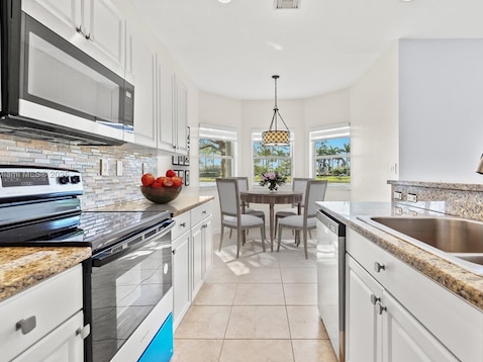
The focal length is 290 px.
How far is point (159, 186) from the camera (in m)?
2.20
